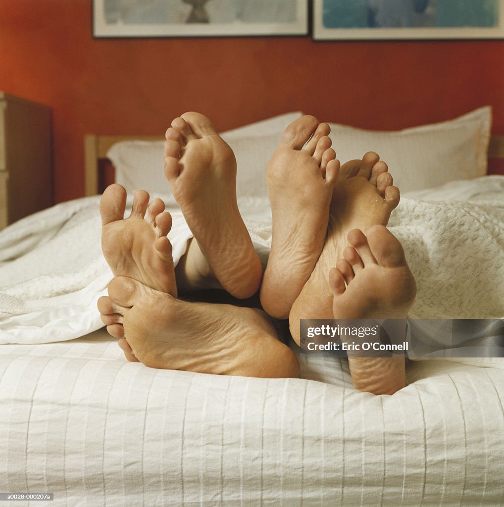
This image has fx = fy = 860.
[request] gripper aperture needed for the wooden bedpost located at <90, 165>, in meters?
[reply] ~0.04 m
